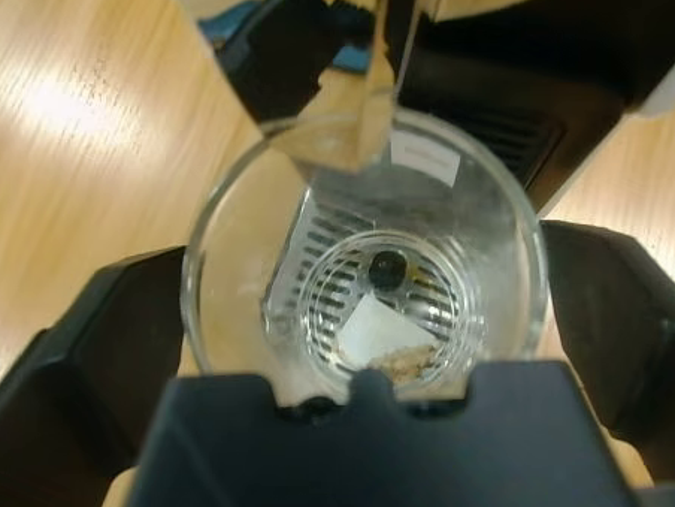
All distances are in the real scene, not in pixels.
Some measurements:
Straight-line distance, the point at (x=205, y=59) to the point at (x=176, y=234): 9.3 cm.
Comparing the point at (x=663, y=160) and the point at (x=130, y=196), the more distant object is the point at (x=130, y=196).
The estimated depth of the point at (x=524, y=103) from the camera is 8.2 cm.
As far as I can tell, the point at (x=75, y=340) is 7.5 cm from the camera.
